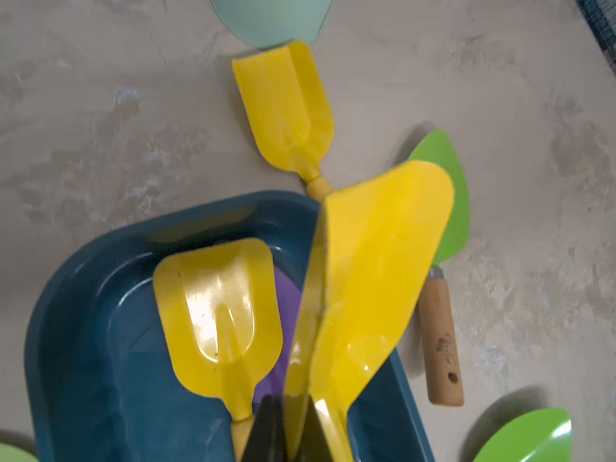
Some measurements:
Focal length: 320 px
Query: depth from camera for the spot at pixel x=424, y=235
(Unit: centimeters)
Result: 9.3 cm.
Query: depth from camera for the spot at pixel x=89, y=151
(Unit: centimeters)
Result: 20.7 cm.
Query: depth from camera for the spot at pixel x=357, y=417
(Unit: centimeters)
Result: 21.5 cm.
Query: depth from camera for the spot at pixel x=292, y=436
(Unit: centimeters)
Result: 7.6 cm.
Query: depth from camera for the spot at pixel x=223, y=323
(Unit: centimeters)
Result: 18.9 cm.
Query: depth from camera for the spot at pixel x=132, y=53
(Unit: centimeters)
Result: 22.9 cm.
